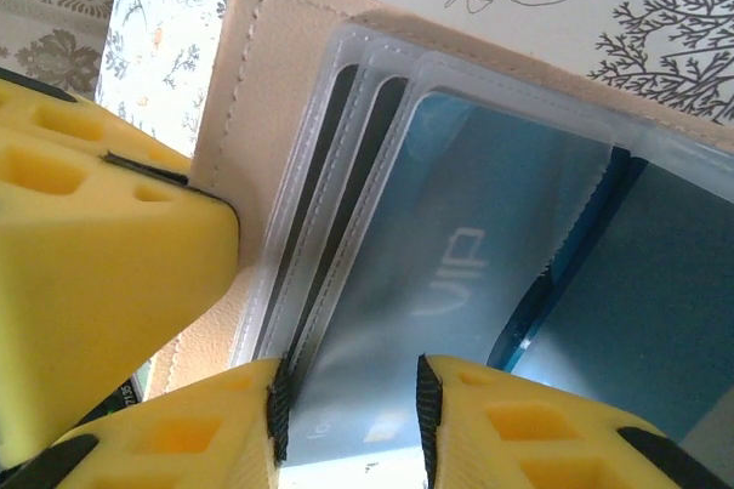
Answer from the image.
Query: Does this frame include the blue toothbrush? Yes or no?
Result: No
